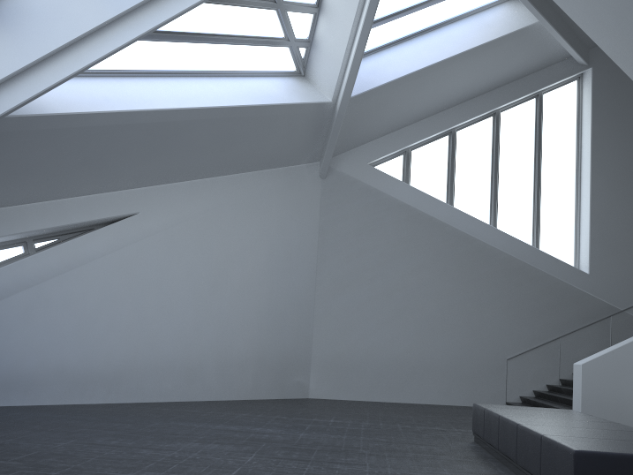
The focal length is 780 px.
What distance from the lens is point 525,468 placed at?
813 cm

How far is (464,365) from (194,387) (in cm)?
767

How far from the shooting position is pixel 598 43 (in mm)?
14949

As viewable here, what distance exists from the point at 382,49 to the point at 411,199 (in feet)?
13.0

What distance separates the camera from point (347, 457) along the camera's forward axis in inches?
362

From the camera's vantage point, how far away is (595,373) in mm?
13935

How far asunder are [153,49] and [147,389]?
6.48 meters

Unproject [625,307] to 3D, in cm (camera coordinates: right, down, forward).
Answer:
(845, 192, 2161)

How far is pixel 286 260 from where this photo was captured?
1885cm

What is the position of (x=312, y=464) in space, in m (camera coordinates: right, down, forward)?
(-0.05, 2.46, 8.45)

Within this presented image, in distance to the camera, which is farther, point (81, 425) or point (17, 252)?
point (17, 252)

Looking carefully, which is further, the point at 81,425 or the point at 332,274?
the point at 332,274

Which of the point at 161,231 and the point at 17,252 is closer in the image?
the point at 17,252

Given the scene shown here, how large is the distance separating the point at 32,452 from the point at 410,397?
1323 cm

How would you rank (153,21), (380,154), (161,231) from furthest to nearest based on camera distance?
(380,154) → (161,231) → (153,21)

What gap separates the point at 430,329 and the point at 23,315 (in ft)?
35.5

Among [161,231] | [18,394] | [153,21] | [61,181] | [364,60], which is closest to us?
[153,21]

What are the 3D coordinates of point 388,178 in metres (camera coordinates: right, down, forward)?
(1.89, -1.54, 20.59)

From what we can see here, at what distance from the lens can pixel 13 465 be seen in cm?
717

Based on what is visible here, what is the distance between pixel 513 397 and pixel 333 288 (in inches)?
220

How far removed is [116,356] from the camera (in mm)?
14496

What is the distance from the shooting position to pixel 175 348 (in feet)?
51.6

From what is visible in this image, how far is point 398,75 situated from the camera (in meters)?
19.1
